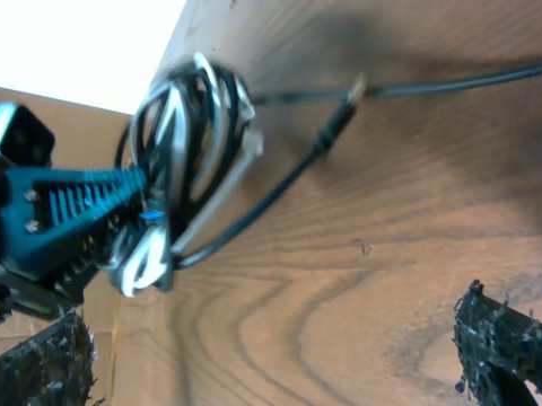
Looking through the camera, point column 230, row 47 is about 15.8 in away.
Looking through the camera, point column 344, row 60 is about 8.9 in away.
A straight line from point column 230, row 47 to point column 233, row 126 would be 9.6 in long.
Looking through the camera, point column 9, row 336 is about 31.3 in away.
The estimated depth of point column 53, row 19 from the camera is 27.8 in.
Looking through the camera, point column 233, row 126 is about 7.8 in away.
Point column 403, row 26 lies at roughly 7.4 in from the camera.
